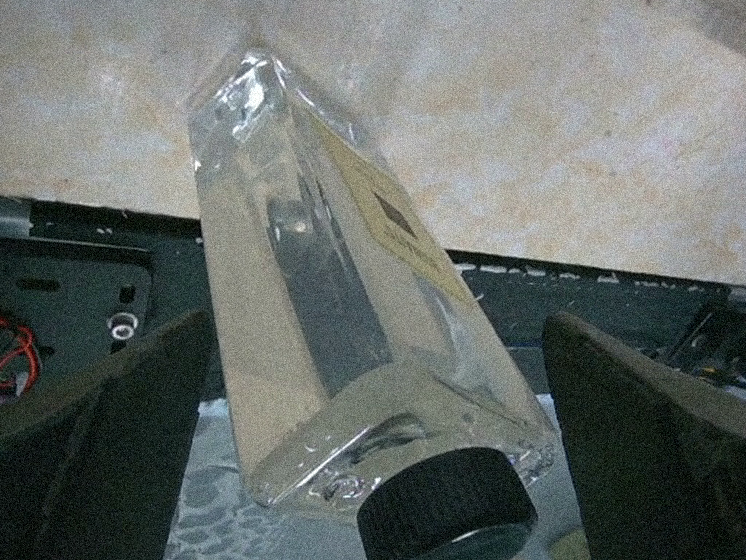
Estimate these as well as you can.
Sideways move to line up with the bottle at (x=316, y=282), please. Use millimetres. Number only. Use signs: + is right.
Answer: -14
